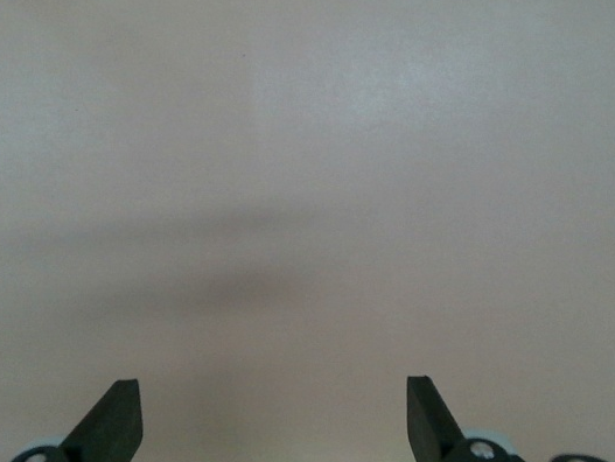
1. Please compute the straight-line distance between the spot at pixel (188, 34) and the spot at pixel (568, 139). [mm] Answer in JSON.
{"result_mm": 526}
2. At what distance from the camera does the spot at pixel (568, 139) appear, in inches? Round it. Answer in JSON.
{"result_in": 24}
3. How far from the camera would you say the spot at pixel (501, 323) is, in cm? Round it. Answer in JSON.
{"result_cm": 65}
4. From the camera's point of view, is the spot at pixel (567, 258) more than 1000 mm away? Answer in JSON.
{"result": false}
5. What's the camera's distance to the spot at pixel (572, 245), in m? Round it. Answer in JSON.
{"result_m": 0.63}
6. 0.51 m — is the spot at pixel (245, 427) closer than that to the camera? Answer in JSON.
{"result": false}
